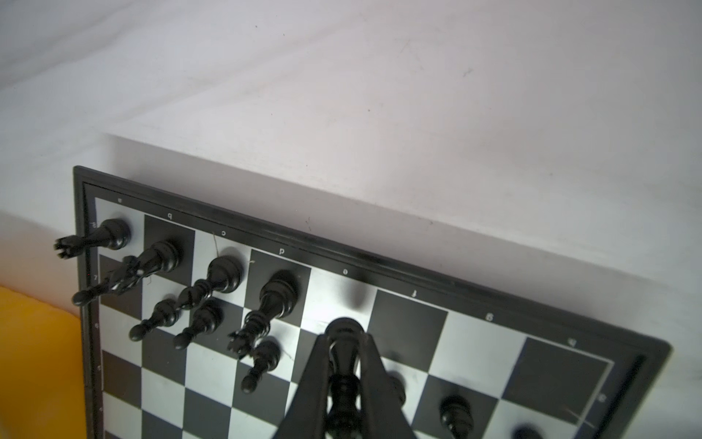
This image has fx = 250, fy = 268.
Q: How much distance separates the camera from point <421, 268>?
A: 11.8 cm
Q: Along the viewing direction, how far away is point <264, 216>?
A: 15.3 cm
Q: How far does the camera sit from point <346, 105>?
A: 13.2 cm
